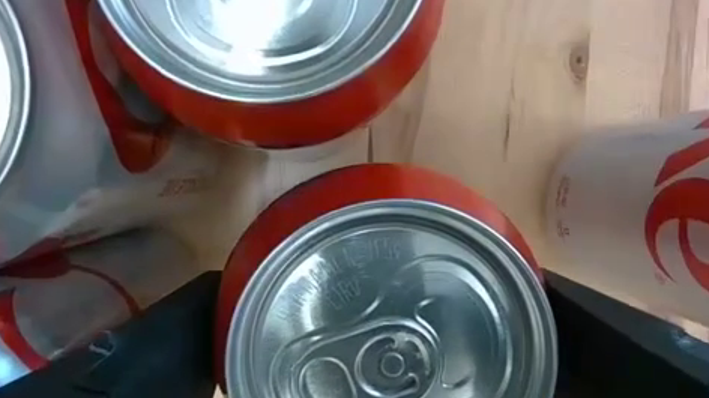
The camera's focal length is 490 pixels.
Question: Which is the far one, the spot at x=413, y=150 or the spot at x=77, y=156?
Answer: spot at x=413, y=150

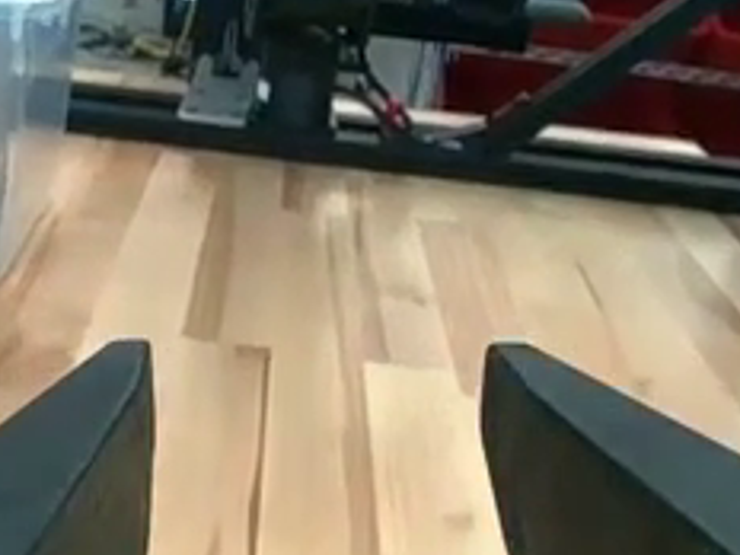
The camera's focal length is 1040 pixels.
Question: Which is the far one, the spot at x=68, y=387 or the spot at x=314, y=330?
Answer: spot at x=314, y=330

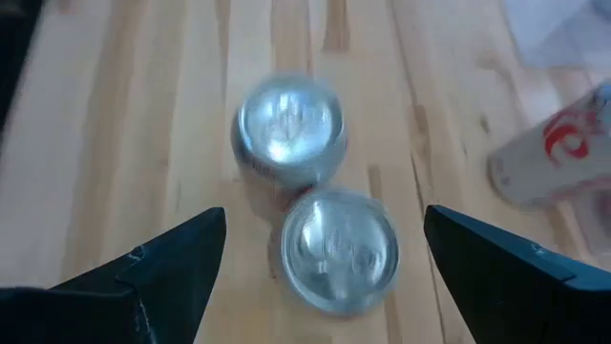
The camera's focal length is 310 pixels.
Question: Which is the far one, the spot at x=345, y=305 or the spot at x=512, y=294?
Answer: spot at x=345, y=305

